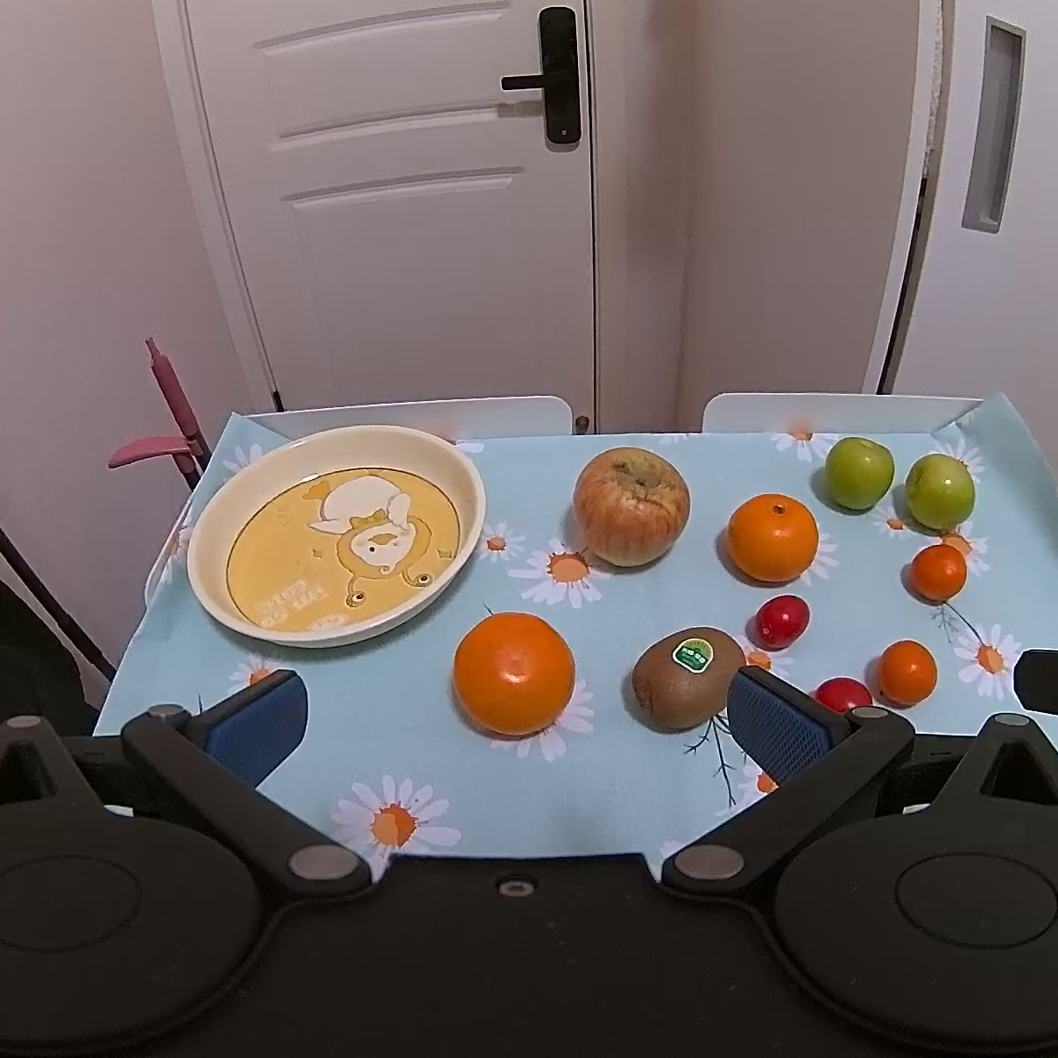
Prompt: In a mirrored, selfie-style preview of this shot, which way from the kiwi is the large orange seen at x=513, y=668: left or right?
Response: right

Prompt: Which is nearer to bumping into the top border of the picture: the kiwi or the brownish apple?
Response: the brownish apple

Prompt: For the large orange seen at x=513, y=668 to have a smaller x coordinate than the kiwi, which way must the x-axis increase across the image: right or left?
Response: right

